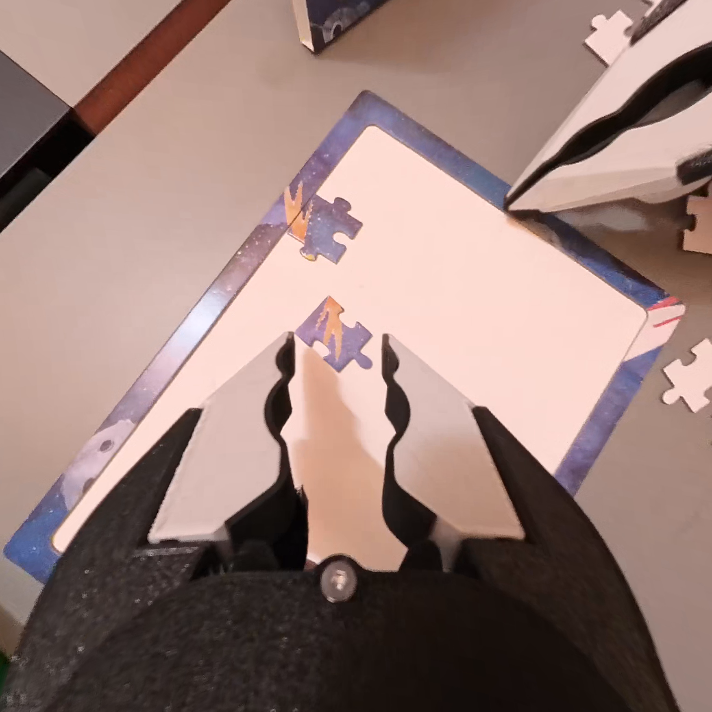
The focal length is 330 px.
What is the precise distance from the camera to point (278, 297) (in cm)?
17.3

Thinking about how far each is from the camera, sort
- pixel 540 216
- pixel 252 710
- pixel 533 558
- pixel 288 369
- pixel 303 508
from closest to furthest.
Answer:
pixel 252 710 → pixel 533 558 → pixel 288 369 → pixel 303 508 → pixel 540 216

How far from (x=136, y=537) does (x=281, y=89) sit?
8.86 inches

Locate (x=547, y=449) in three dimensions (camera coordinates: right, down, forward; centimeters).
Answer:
(9.9, 4.9, 17.3)

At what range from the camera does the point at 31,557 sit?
14.5 centimetres

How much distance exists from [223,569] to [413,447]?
4.9 cm

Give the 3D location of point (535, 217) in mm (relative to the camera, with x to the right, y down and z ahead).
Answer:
(99, -76, 190)

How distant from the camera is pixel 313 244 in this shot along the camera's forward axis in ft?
0.58

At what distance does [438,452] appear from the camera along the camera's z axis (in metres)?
0.08

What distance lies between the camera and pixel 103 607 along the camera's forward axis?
0.05 metres

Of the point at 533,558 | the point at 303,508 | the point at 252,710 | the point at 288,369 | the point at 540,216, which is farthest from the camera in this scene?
the point at 540,216

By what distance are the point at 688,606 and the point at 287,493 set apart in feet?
0.75

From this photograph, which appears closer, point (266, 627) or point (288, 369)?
point (266, 627)

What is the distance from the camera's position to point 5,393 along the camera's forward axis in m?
0.15

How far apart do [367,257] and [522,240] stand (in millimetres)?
87

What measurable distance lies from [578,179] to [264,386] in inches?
6.34

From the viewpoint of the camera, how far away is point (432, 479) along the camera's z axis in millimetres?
72

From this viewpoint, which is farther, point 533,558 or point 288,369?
point 288,369

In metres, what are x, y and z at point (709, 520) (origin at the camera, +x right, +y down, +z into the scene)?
(0.183, 0.086, 0.174)

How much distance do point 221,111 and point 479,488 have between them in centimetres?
22.3

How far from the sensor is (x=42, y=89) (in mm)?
177

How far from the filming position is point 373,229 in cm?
18.2
